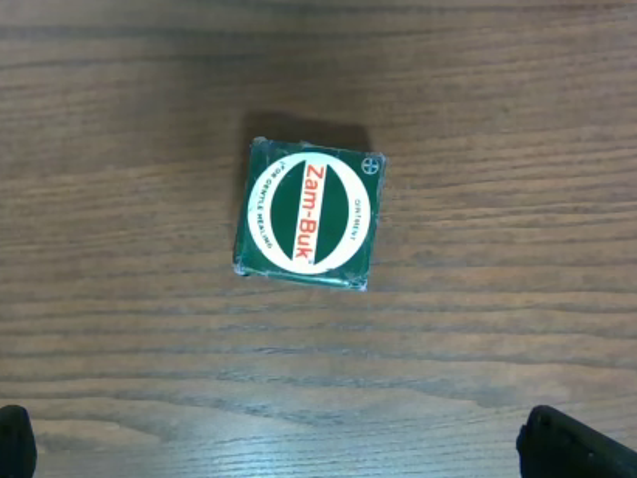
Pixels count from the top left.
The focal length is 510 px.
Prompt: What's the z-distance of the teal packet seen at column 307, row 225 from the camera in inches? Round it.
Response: 9 inches

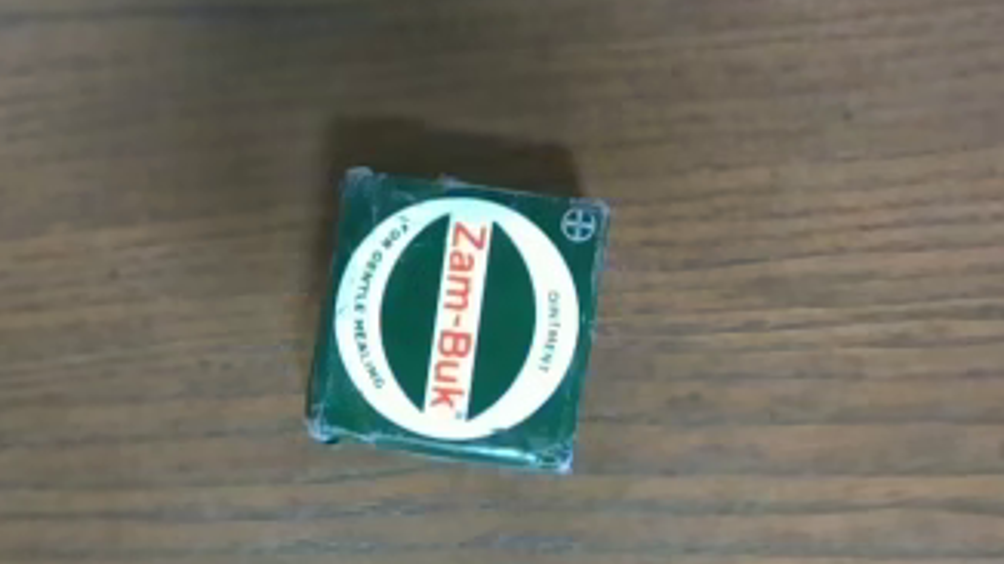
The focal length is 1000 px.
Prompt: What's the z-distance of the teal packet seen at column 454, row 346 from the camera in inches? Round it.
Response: 9 inches

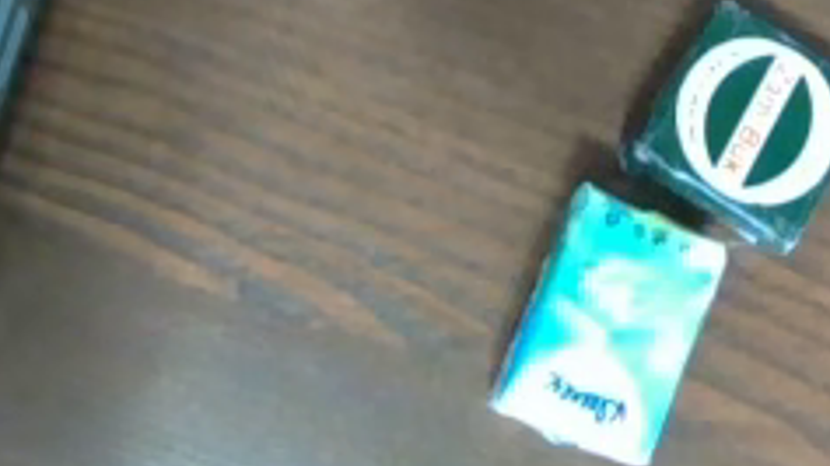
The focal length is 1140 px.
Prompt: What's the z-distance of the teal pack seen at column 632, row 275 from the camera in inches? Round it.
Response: 14 inches

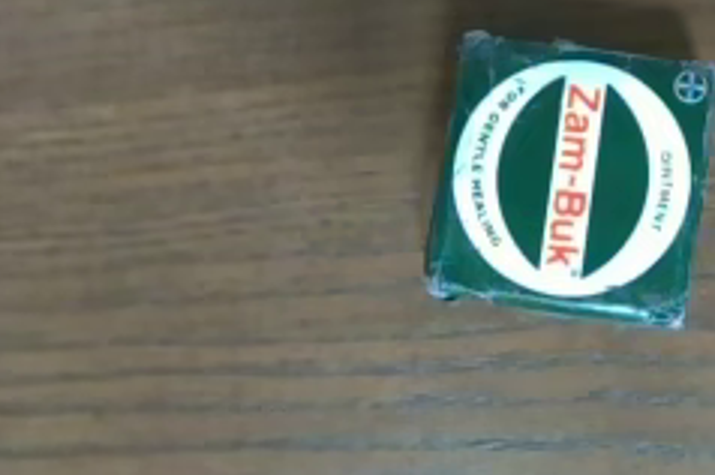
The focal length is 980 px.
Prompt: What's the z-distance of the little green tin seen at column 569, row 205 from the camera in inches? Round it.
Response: 9 inches

